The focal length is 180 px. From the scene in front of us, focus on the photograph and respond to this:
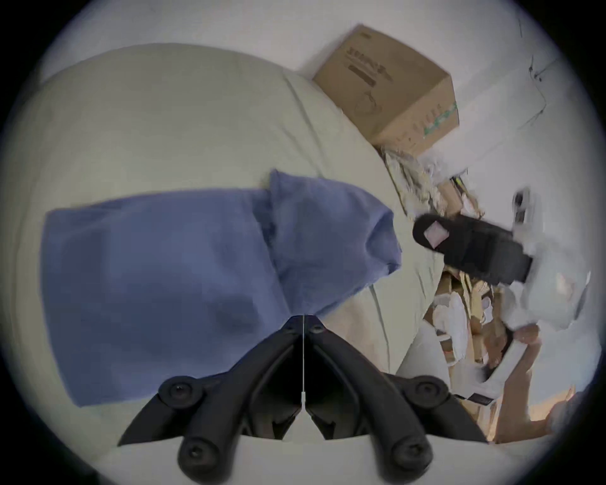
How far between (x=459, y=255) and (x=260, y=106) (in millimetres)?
408

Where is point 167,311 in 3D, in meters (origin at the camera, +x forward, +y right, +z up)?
(0.099, -0.098, -0.049)

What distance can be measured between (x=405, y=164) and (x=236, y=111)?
0.629 m

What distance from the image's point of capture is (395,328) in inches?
9.46

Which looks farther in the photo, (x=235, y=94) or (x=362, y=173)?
(x=362, y=173)

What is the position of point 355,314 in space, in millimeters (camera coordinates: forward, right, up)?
(206, 65, -89)

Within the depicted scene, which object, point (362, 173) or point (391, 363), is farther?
point (362, 173)

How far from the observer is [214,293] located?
0.410 ft

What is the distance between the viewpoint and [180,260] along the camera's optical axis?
0.395 feet

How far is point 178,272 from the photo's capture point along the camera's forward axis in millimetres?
115

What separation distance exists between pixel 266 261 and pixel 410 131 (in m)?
0.879

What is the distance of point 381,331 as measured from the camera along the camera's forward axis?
0.221 m

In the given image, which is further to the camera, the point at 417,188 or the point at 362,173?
the point at 417,188

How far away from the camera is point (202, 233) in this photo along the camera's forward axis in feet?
0.460

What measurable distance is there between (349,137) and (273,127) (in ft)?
1.073

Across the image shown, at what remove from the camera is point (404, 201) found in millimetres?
517

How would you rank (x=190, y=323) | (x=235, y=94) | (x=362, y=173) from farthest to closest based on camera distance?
(x=362, y=173), (x=235, y=94), (x=190, y=323)

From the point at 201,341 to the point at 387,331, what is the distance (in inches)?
9.49

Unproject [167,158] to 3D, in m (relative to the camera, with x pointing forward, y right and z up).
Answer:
(0.145, -0.149, 0.094)

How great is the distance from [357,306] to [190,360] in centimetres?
19.2

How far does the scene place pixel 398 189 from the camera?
53.8 cm

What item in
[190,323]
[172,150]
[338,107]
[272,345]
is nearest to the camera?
[272,345]

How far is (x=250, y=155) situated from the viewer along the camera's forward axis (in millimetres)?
217
